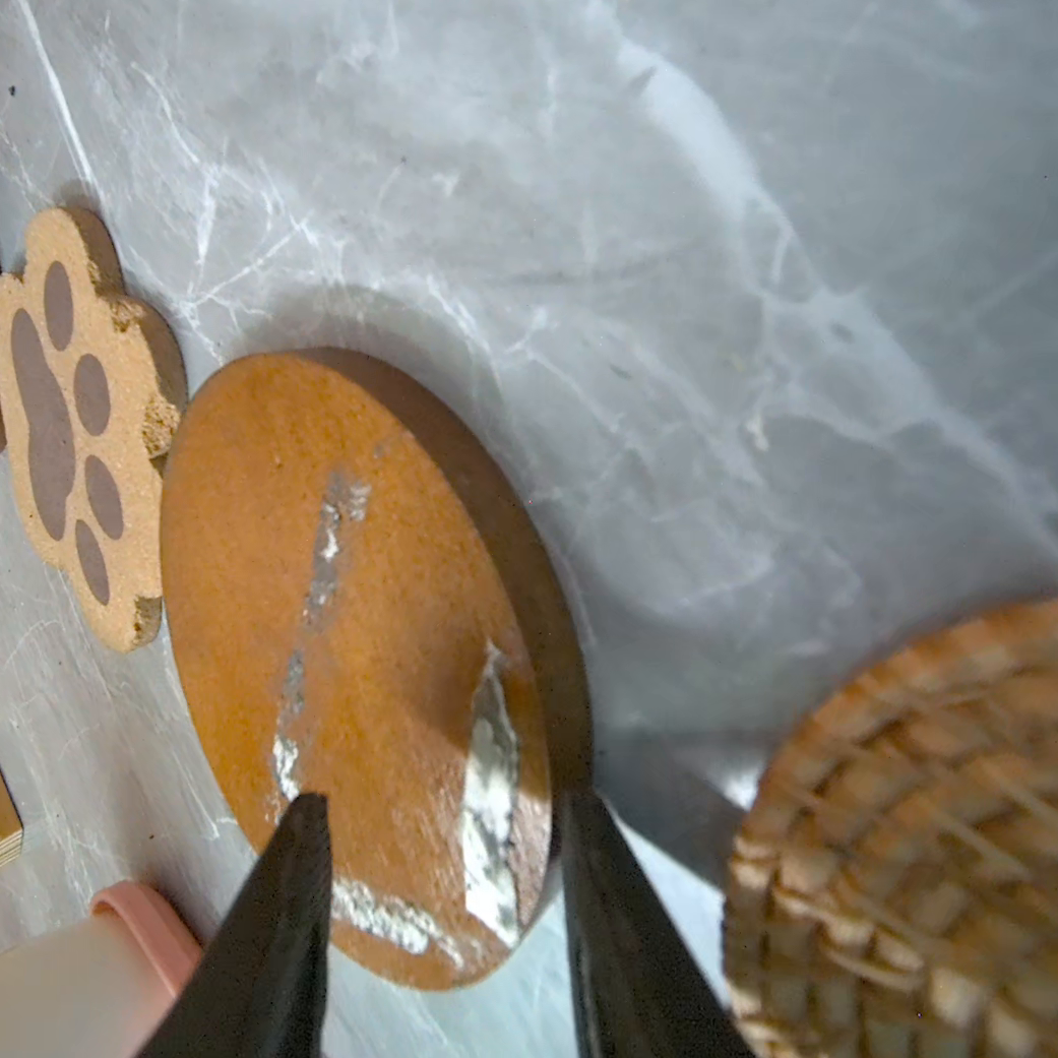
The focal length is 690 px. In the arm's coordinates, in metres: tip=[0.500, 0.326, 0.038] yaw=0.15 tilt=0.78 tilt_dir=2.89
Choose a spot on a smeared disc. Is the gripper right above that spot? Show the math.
Smeared disc: at (349, 587)
Spot straight below the gripper: (482, 800)
Gap right in the picture ~ -0.029 m
Gap up in the picture ~ 0.024 m
Picture right, in the arm's axes = (cos(yaw), sin(yaw)) = (cos(0.15), sin(0.15)) = (0.989, 0.149)
Picture up, in the arm's axes = (-sin(yaw), cos(yaw)) = (-0.149, 0.989)
Move = gap right * picture right + gap up * picture up = -0.029 * (0.989, 0.149) + 0.024 * (-0.149, 0.989) = (-0.032, 0.019) m
Goal = tip + move = (0.500, 0.326) + (-0.032, 0.019) = (0.468, 0.345) m
Distance to move = sqrt((-0.032)**2 + 0.019**2) = 0.037 m
Lined up (within 0.02 m)? 0.037 >= 0.02, so no
